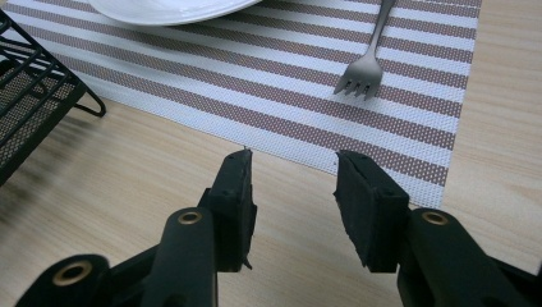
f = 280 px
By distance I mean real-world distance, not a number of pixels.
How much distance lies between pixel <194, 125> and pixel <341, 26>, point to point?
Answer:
13 cm
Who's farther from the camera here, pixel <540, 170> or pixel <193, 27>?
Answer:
pixel <193, 27>
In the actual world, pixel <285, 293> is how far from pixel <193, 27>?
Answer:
22 cm
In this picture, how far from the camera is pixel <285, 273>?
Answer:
13 cm
